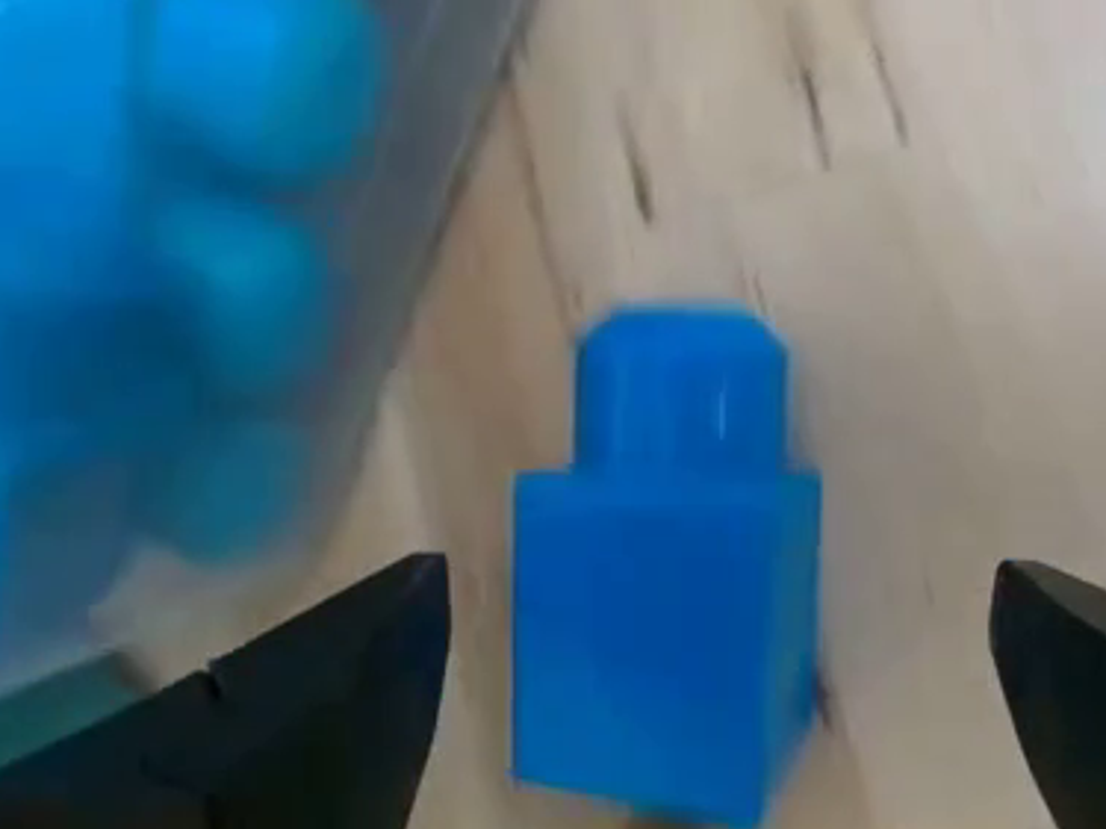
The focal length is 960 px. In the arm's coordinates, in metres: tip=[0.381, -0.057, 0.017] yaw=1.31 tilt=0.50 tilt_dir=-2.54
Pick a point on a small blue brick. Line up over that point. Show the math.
Small blue brick: pixel (665, 535)
Spot straight below the gripper: (728, 594)
Offset right in the image ≈ -0.008 m
Offset up in the image ≈ 0.006 m
Image right, in the arm's axes = (cos(yaw), sin(yaw)) = (cos(1.31), sin(1.31)) = (0.258, 0.966)
Image up, in the arm's axes = (-sin(yaw), cos(yaw)) = (-0.966, 0.258)
Move = offset right × image right + offset up × image up = -0.008 × (0.258, 0.966) + 0.006 × (-0.966, 0.258) = (-0.008, -0.006) m
New position = tip + move = (0.381, -0.057) + (-0.008, -0.006) = (0.373, -0.063) m
Distance to move = √((-0.008)² + (-0.006)²) = 0.010 m
Already lined up (within 0.02 m)? 0.010 < 0.02, so yes
